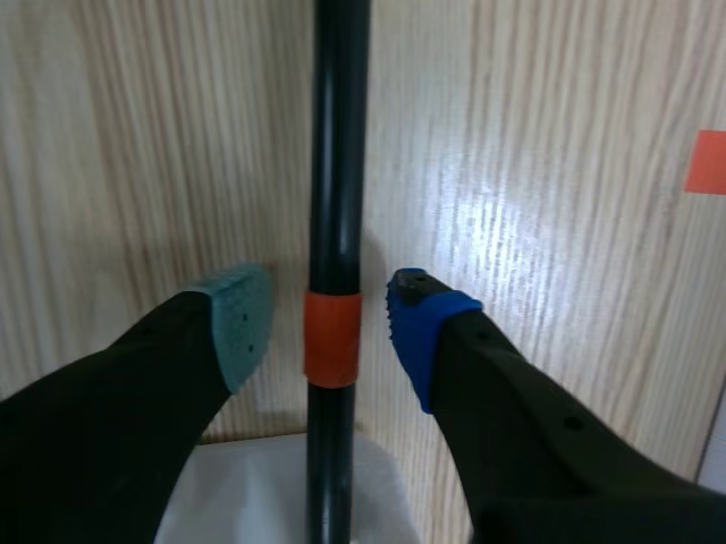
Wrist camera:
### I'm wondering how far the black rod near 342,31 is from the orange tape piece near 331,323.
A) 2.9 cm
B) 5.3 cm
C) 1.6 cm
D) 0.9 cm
B

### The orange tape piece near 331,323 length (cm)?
1.8 cm

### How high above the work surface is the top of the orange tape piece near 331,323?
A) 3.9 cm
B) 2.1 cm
A

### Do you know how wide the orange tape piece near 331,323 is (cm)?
1.0 cm

